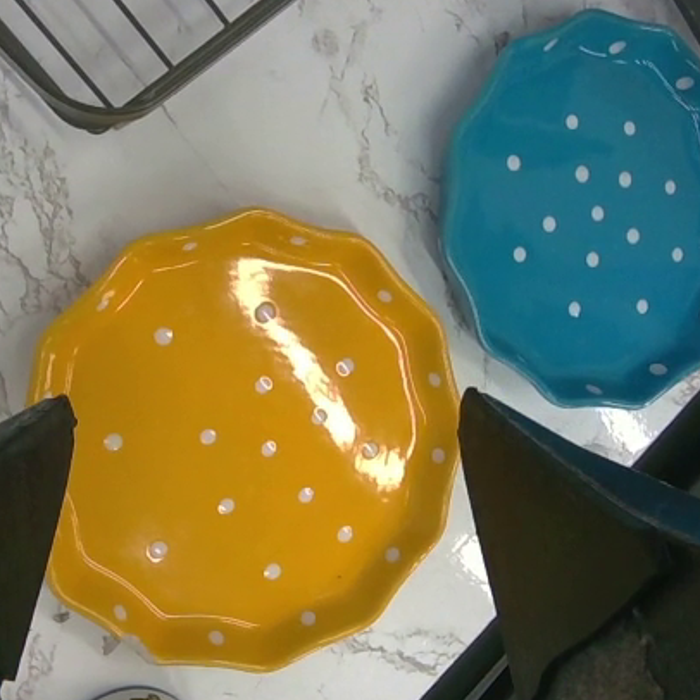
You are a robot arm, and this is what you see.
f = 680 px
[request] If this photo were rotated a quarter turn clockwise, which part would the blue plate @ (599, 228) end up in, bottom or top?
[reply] Bottom
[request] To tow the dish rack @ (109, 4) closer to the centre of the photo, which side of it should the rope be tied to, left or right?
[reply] Right
